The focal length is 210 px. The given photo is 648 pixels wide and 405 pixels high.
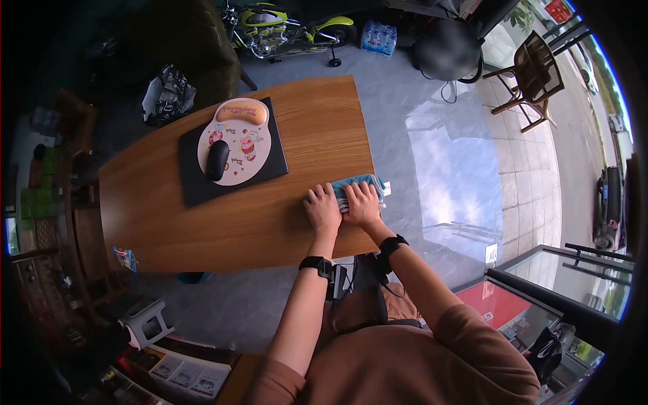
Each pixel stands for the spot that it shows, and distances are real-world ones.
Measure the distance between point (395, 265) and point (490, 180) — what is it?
1489mm

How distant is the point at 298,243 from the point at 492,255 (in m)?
1.623

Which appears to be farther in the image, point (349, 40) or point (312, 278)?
point (349, 40)

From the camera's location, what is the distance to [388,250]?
37.9cm

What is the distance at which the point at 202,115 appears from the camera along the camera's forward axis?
51.1cm

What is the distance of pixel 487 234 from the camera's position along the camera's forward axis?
1.256 metres

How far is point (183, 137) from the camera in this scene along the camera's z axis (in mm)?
495

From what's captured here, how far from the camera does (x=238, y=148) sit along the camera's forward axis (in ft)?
1.629

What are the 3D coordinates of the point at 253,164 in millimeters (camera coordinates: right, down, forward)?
(-177, -103, 497)

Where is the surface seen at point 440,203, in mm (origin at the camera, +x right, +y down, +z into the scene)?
(785, -14, 1233)

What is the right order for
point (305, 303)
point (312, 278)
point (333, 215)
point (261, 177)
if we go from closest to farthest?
point (305, 303) < point (312, 278) < point (333, 215) < point (261, 177)

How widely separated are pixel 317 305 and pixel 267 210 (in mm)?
285

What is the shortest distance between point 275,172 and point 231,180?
0.119 metres

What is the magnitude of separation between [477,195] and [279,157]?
1.448 meters

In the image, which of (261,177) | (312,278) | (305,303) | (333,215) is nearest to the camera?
(305,303)

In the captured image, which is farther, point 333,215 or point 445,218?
point 445,218

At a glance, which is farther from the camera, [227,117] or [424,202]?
[424,202]

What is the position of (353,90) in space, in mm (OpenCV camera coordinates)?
(81, -313, 497)

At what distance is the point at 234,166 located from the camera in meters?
0.496

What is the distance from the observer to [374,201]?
18.16 inches

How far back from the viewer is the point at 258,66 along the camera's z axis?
45.63 inches

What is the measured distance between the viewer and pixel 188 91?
2.387 feet

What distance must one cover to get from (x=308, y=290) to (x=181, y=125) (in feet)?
2.002
